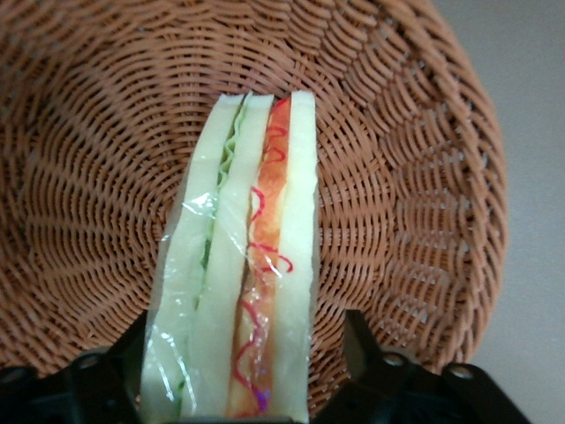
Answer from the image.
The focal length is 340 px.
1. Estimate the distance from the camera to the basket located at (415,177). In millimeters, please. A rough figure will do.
175mm
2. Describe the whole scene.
A sandwich in clear plastic wrapping, with green and orange-red layers between pale slices, is held between the black jaws of a gripper. Behind it is a round brown woven basket. A plain grey surface shows at the right.
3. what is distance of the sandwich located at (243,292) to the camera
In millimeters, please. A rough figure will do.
110mm
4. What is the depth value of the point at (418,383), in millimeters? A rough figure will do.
105mm
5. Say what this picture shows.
It shows a plastic-wrapped sandwich between black gripper jaws, with a brown wicker basket behind it.
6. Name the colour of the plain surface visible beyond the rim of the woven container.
Grey
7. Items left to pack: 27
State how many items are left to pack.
There are 27 items left to pack.
